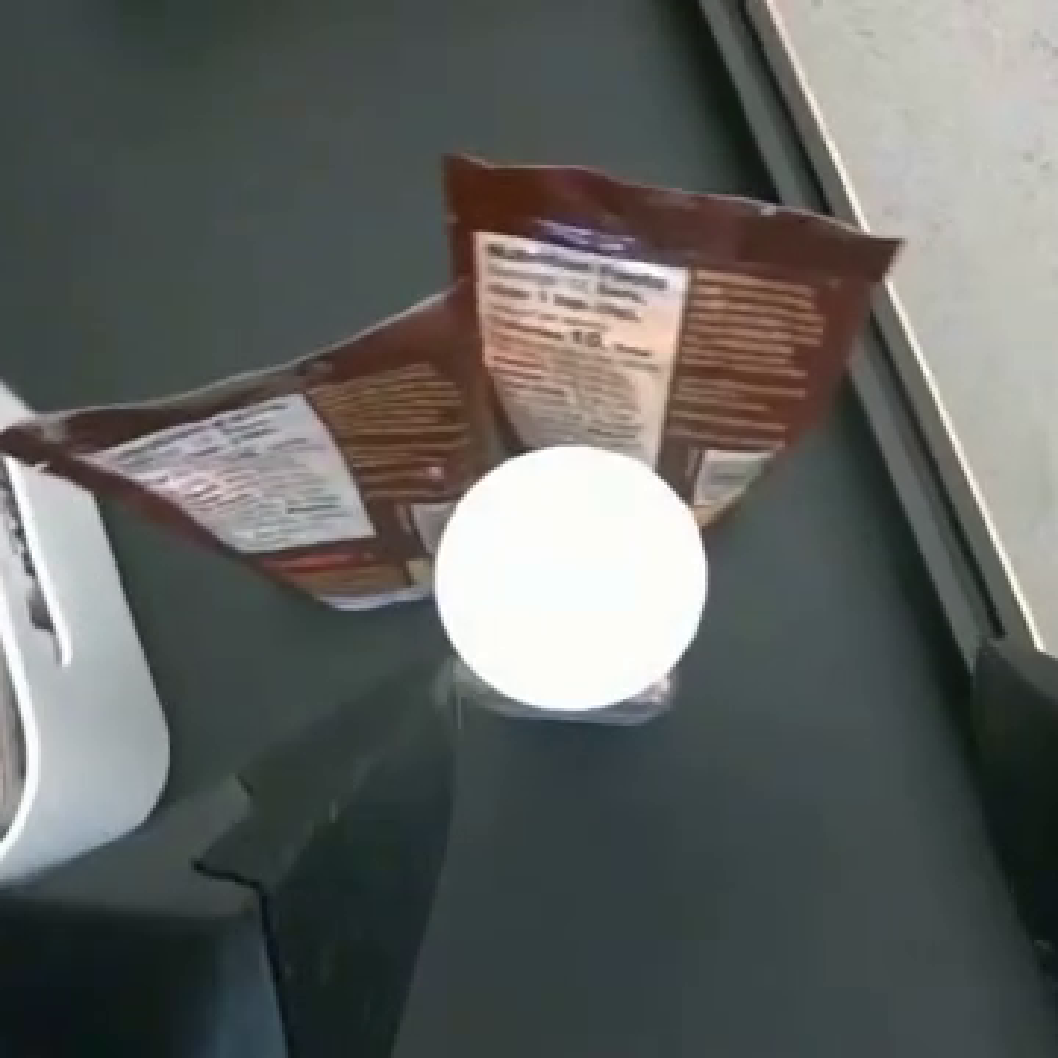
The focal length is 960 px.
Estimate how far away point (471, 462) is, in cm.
19.7
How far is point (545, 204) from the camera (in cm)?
16.4
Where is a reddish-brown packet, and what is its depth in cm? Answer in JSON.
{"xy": [668, 307], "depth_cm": 17.8}
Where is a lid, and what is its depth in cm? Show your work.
Pixel: (571, 553)
Edge pixels: (436, 578), (706, 578)
Apparent span = 706 - 436 = 270 px
Real span ≈ 4.4 cm
Distance = focal length × real span / apparent span = 960 × 4.4 / 270 = 15.6 cm
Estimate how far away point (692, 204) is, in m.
0.16
